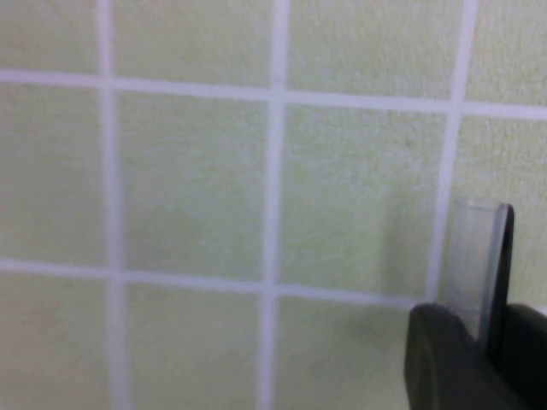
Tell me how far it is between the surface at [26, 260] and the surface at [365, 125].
10cm
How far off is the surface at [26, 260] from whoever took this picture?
14cm
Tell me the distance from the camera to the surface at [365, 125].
13cm
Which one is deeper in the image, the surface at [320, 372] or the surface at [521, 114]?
the surface at [320, 372]
